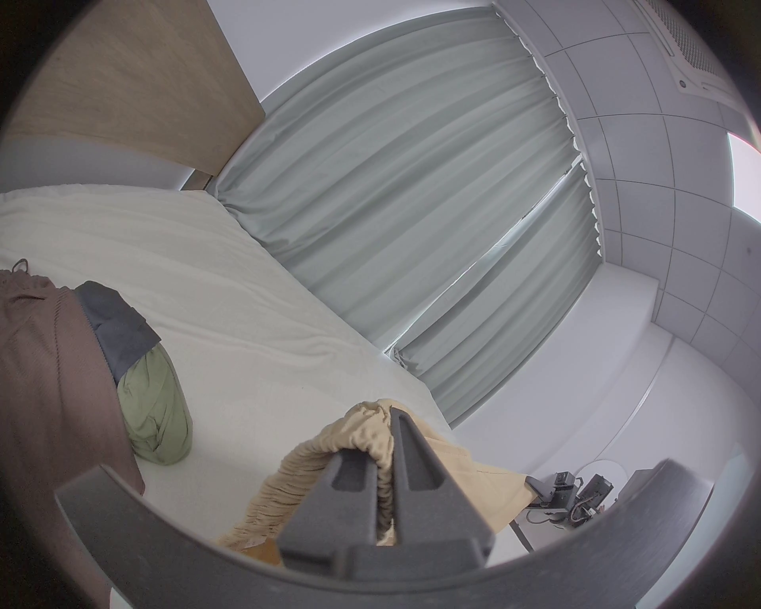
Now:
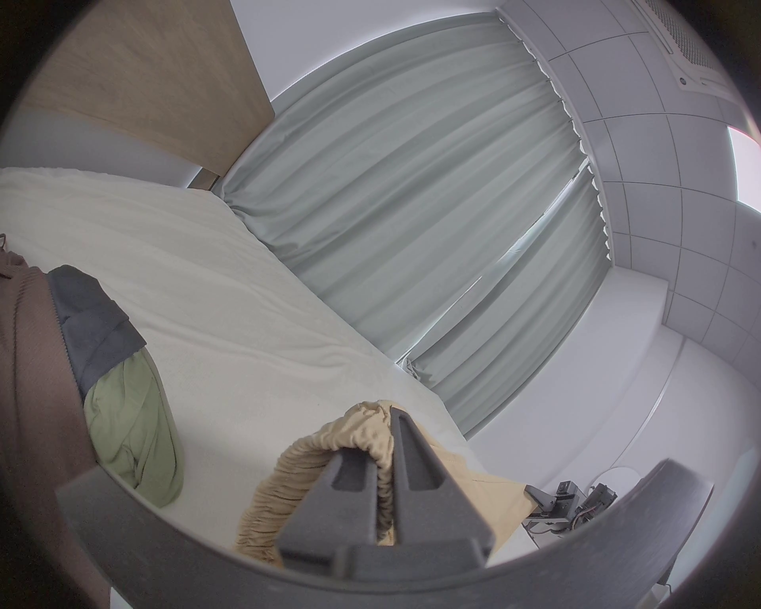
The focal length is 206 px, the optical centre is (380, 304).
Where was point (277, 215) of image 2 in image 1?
[269, 213]
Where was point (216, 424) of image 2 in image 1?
[217, 403]
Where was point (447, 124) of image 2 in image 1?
[435, 121]
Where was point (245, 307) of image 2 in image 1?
[240, 303]
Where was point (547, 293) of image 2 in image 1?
[534, 287]
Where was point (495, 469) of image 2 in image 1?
[481, 455]
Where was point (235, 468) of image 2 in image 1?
[232, 436]
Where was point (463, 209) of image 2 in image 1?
[449, 205]
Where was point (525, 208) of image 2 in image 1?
[513, 204]
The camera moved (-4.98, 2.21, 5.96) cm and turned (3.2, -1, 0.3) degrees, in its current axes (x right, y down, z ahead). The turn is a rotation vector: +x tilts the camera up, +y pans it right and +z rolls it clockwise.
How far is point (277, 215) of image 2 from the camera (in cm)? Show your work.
Match in image 1: (269, 213)
Lens distortion: too large to triangulate
Estimated depth ~ 88.2 cm
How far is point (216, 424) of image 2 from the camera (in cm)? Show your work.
Match in image 1: (217, 403)
Lens distortion: too large to triangulate
Estimated depth ~ 19.4 cm
